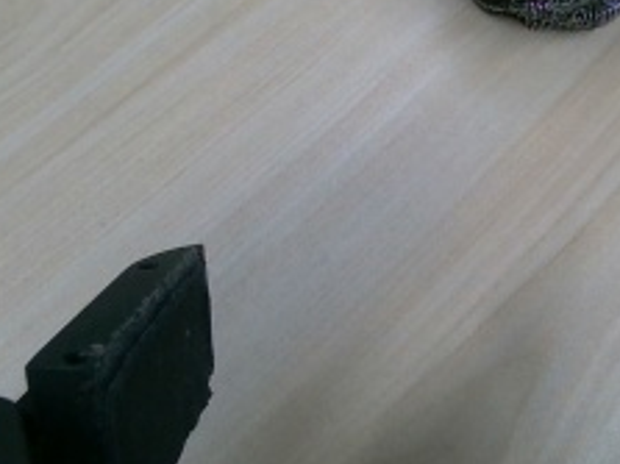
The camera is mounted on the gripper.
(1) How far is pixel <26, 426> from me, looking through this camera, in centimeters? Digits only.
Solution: 7.0
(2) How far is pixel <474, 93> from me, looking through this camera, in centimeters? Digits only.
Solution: 16.3
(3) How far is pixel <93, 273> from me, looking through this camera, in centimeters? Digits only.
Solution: 15.0
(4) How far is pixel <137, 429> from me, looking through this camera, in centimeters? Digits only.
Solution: 7.4
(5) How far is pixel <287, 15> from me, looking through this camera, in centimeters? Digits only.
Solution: 17.7
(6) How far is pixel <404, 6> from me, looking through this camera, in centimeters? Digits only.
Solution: 17.6
